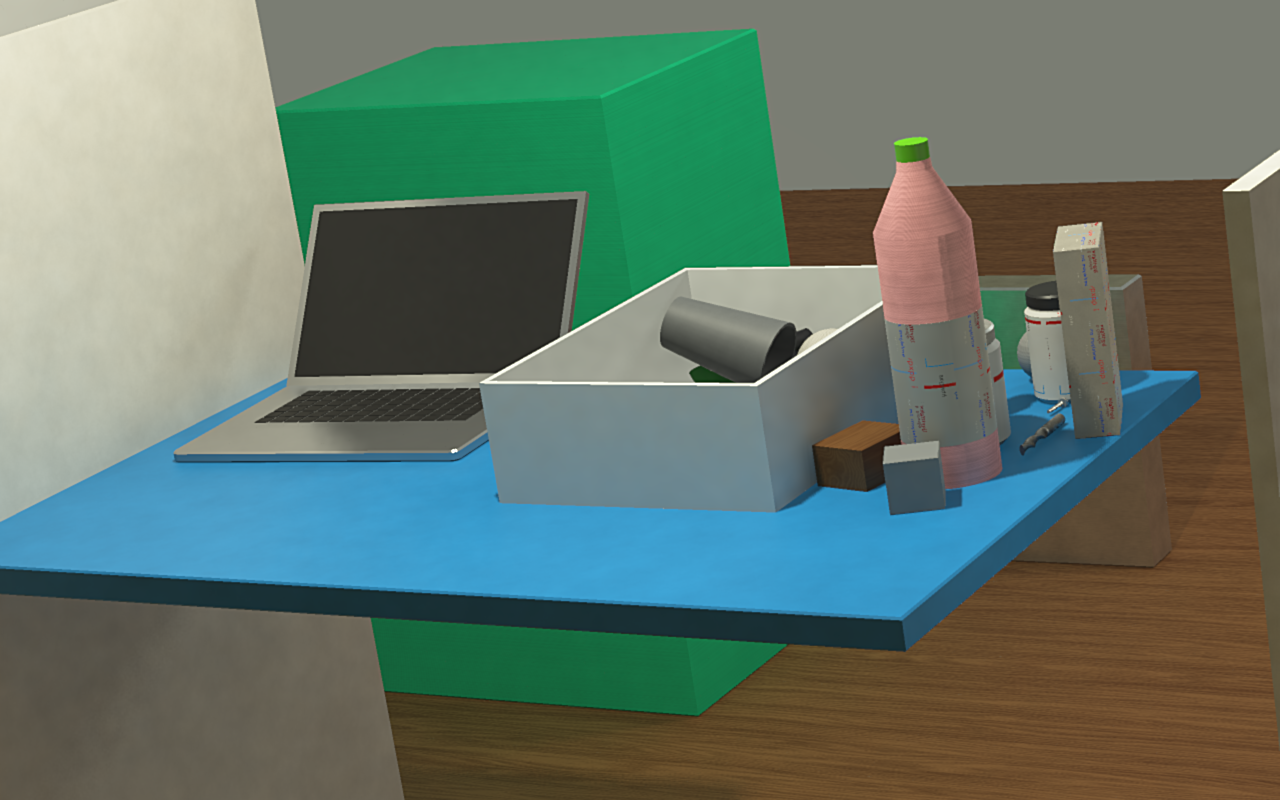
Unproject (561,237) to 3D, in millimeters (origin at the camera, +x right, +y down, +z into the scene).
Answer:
(-85, -176, 3302)

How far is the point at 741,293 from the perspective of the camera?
315.9 centimetres

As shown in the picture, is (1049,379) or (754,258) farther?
(754,258)

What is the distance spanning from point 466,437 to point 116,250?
45.6 cm

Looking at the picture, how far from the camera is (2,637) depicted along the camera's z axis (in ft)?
10.188

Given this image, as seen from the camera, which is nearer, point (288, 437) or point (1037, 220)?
point (288, 437)

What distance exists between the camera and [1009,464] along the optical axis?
2.775 metres

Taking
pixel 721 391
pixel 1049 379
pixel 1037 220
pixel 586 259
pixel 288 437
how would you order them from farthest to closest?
pixel 1037 220, pixel 586 259, pixel 288 437, pixel 1049 379, pixel 721 391

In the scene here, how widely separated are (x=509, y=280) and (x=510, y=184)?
1.202 metres

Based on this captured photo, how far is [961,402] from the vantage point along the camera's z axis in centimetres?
271.2

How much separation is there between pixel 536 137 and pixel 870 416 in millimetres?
1643

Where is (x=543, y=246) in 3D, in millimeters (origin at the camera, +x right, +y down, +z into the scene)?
(-105, -167, 3309)

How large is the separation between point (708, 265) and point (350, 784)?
1.304 m

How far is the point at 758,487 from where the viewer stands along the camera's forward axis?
274.4cm

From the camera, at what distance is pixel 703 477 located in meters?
2.771

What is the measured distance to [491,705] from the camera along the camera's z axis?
15.799 ft

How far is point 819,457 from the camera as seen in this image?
2.787 metres
